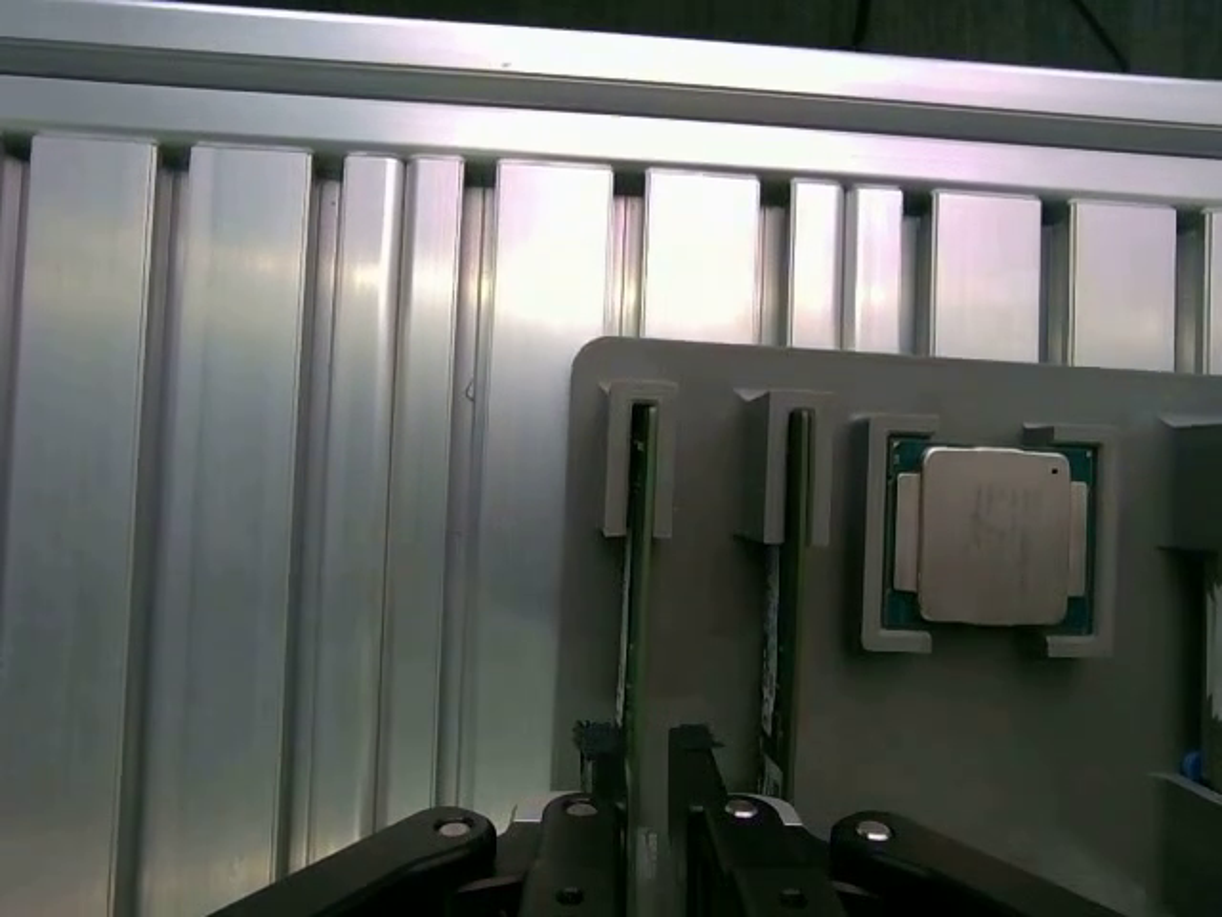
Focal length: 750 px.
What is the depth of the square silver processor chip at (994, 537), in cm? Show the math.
Actual span ≈ 4.2 cm
Edges: (992, 623), (998, 449)
Span in pixels = √((998 − 992)² + (623 − 449)²) = 174 px
Depth = focal length × actual span ÷ span in pixels = 750 × 4.2 ÷ 174 = 18.1 cm
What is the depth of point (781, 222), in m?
0.207
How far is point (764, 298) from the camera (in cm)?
20.4
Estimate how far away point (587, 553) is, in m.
0.191
